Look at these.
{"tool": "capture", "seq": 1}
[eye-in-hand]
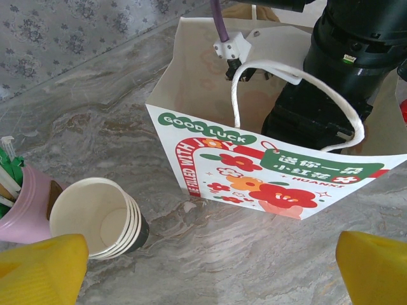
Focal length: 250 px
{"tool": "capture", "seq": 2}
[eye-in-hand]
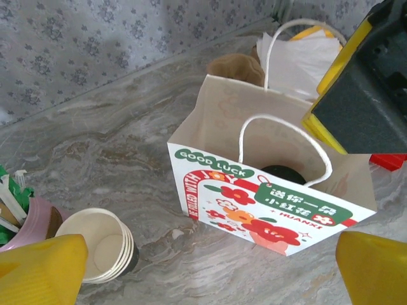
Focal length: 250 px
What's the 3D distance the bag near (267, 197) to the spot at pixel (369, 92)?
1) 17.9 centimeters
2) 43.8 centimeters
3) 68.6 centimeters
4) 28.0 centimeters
1

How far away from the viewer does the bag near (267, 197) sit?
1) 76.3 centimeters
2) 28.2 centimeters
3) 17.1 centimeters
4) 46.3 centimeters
2

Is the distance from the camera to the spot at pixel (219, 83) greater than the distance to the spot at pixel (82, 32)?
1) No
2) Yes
1

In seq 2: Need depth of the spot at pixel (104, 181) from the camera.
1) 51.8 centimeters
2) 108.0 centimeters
1

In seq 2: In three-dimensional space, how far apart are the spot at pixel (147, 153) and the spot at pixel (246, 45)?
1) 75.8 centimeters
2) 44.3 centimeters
2

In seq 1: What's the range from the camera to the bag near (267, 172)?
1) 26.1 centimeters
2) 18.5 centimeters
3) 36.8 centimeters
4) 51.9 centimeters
1

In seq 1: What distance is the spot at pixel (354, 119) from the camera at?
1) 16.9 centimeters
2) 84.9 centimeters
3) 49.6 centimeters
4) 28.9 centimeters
1

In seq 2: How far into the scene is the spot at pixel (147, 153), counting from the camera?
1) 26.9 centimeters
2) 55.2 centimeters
2

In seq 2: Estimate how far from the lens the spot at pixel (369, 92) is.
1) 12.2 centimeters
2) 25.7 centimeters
1

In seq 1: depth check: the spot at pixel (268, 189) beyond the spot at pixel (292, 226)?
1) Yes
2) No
2

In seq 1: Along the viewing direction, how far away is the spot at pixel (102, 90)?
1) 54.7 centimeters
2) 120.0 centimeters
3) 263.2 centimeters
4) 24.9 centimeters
1

